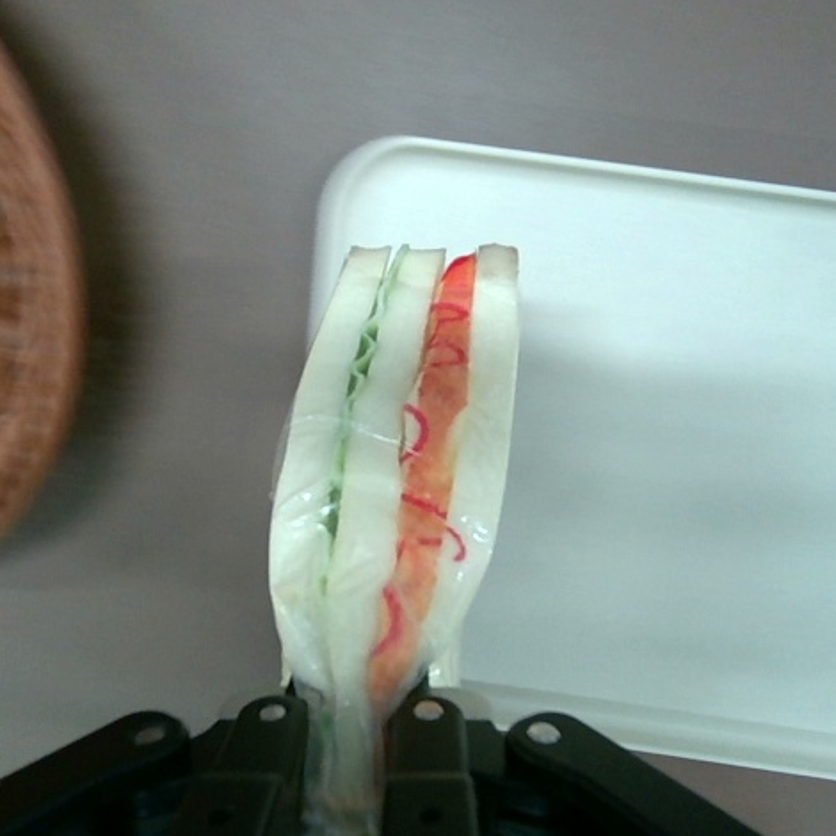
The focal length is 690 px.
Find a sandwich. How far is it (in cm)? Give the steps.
Pixel: (397, 481)
Opposite edges: (271, 528), (489, 561)
Apparent size = sqrt((489 - 271)**2 + (561 - 528)**2) = 220 px
Physical size ~ 4.7 cm
Distance = focal length * physical size / apparent size = 690 * 4.7 / 220 = 14.7 cm
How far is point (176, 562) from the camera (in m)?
0.341
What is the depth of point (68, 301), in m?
0.247
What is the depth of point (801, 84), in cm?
25.9
